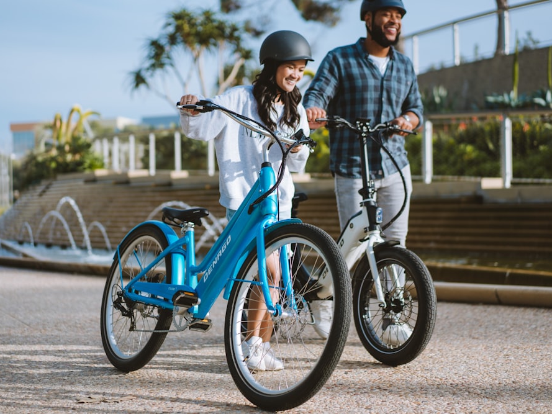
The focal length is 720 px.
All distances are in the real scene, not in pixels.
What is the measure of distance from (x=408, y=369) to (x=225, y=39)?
80.7 feet

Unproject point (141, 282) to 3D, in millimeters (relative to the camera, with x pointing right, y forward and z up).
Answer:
(-689, 3690, -388)

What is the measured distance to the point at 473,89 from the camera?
19707 millimetres

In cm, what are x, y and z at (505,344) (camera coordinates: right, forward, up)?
(135, 427, -81)

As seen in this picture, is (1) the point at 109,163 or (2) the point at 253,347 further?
(1) the point at 109,163

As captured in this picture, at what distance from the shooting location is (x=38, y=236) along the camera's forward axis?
51.7 feet

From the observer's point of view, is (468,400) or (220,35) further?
(220,35)

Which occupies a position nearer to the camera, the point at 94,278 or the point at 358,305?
the point at 358,305

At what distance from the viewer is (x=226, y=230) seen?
3.33 metres

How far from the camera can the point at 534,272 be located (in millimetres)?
6184

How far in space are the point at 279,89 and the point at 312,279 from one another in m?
0.99

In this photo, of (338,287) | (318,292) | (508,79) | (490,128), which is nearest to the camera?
(338,287)

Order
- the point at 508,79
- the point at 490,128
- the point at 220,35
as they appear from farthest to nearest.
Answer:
1. the point at 220,35
2. the point at 508,79
3. the point at 490,128

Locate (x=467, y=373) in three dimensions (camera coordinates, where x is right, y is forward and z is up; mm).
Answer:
(933, 3535, -809)

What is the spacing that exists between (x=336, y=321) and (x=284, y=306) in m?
0.37

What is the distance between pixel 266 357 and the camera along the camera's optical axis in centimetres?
334

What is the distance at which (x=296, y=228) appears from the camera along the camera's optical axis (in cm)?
299

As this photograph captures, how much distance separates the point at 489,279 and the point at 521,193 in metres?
3.60

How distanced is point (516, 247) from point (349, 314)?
6159mm

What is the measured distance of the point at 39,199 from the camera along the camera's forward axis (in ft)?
62.5

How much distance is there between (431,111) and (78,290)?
12.4m

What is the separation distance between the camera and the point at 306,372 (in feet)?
11.3

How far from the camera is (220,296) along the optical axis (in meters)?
7.11
